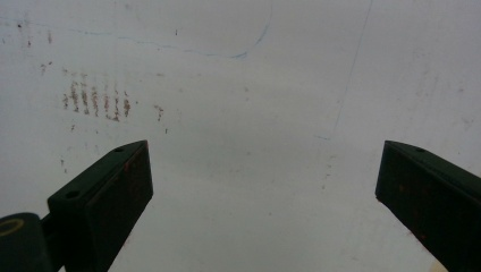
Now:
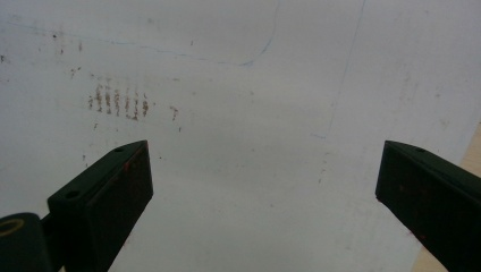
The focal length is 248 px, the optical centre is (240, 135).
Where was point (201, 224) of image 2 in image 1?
[193, 234]
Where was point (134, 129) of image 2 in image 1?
[115, 131]
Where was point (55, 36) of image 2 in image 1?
[20, 26]
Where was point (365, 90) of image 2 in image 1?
[377, 84]
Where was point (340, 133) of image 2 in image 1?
[347, 134]
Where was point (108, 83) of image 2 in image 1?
[84, 79]
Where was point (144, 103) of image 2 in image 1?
[125, 102]
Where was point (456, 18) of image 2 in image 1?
out of view
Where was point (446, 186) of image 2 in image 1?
on the gripper
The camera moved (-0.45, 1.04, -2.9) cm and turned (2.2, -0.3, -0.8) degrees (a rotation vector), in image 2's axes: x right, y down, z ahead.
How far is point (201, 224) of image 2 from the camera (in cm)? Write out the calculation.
Same point in image 1: (193, 234)
Lens distortion: small
Corrected for the turn = (193, 234) rotated by (-2.2, 0.3, 0.8) degrees = (192, 244)
Disparity in y = 244 - 224 = 20 px
Pixels from centre = 244 - 135 = 109 px
Depth = (focal length * move down - pixels from centre * move ahead) / disparity = (248 * 1.04 - 109 * (-2.9)) / 20 = (257.92 - (-316.1)) / 20 = 574.02 / 20 = 28.7 cm
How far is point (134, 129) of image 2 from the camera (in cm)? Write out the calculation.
Same point in image 1: (115, 131)
Lens distortion: small
Corrected for the turn = (115, 131) rotated by (-2.2, 0.3, 0.8) degrees = (117, 139)
Disparity in x = 117 - 134 = -17 px
Pixels from centre = 117 - 240 = -123 px
Depth = (focal length * move right - pixels from centre * move ahead) / disparity = (248 * (-0.45) - (-123) * (-2.9)) / (-17) = (-111.6 - 356.7) / (-17) = -468.3 / (-17) = 27.5 cm
